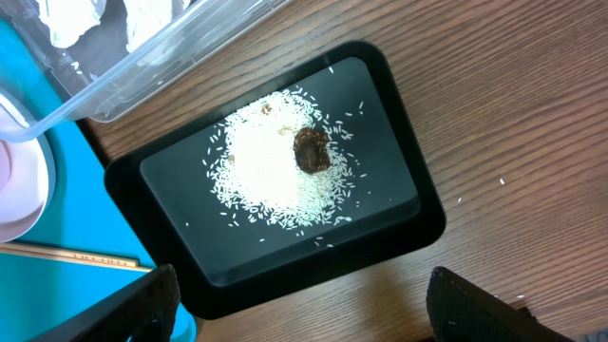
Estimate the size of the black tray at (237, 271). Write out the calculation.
True size ≈ 28.0 cm
Edges: (141, 240), (413, 133)
Size in pixels = √((413 - 141)² + (240 - 133)²) = 292 px
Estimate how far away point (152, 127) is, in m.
0.306
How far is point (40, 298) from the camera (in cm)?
38.1
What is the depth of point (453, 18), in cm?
25.6
